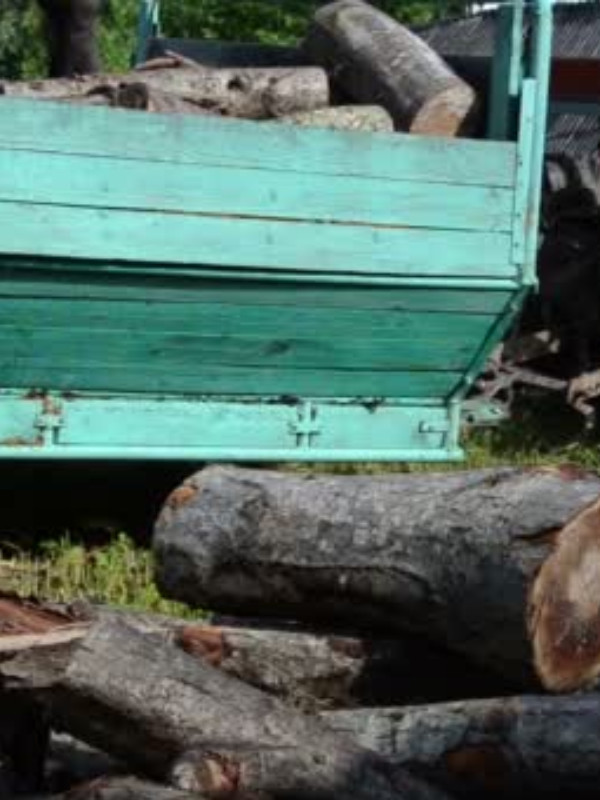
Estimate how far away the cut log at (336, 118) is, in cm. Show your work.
Endpoints: (278, 118), (394, 125)
Real size ≈ 32.8 cm
Size in the image = √((394 − 278)² + (125 − 118)²) = 116 px
Focal length ≈ 2140 px
Distance = focal length × real size / size in the image = 2140 × 32.8 / 116 = 605.1 cm
